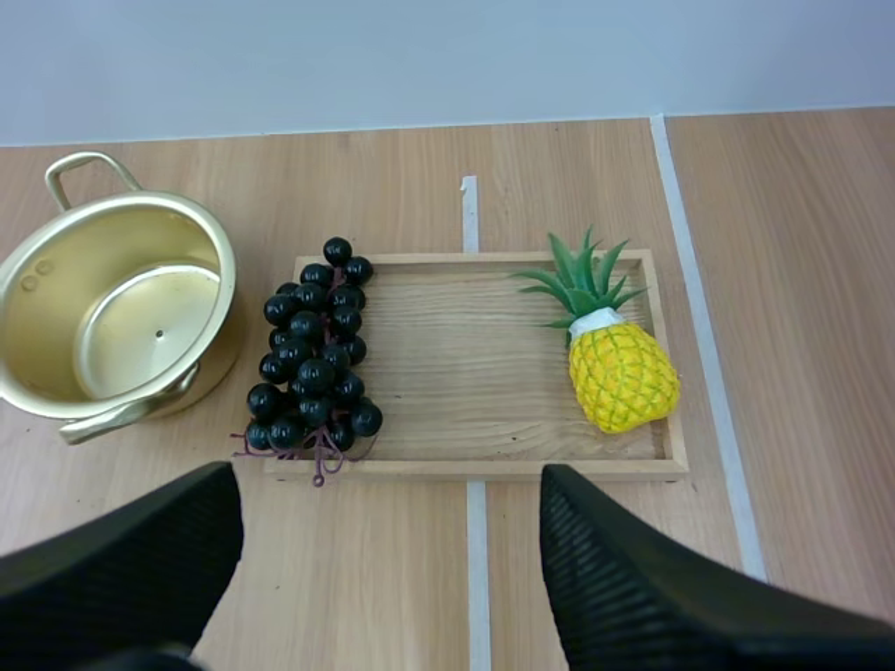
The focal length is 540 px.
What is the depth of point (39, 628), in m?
0.063
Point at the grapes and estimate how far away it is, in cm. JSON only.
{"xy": [311, 371], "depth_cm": 31.1}
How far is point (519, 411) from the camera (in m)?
0.361
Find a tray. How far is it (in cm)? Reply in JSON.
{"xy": [490, 364], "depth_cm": 37.7}
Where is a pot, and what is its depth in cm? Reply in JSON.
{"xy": [84, 259], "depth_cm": 39.1}
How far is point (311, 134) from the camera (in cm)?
48.6
